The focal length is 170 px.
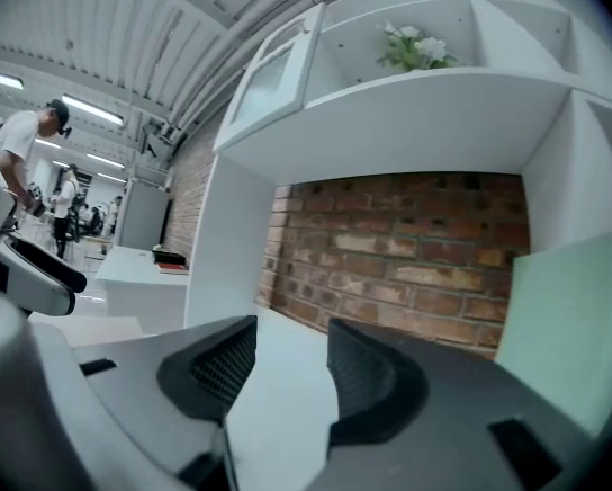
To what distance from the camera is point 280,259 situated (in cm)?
62.1

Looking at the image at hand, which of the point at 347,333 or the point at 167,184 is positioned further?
the point at 167,184

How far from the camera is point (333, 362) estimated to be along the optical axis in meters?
0.098

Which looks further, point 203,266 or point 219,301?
point 219,301

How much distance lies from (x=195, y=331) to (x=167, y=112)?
3.575m

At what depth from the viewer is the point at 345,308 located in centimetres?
46.2

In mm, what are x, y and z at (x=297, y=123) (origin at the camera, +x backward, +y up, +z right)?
(-265, 221, -12)

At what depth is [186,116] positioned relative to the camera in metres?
1.584

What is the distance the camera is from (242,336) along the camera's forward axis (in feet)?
0.265

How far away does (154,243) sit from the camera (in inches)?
66.48

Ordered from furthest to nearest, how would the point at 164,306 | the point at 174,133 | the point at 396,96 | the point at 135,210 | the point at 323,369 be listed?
1. the point at 174,133
2. the point at 135,210
3. the point at 164,306
4. the point at 323,369
5. the point at 396,96

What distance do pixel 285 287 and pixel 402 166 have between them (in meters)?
0.505

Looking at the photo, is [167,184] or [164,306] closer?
[164,306]

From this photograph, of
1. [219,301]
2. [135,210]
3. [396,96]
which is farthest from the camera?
[135,210]

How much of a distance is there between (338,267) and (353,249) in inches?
2.73

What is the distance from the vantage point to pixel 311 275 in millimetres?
541

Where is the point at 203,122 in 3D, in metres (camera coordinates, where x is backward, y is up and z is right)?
(-1.790, 1.728, -1.423)

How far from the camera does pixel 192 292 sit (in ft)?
1.256

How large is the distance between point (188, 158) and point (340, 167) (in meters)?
2.332

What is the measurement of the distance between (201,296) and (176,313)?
0.621m

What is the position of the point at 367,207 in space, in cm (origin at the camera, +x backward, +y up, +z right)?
(-46.7, 10.6, 17.6)

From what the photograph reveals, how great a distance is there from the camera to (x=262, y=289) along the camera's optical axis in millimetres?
652

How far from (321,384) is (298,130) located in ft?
1.913
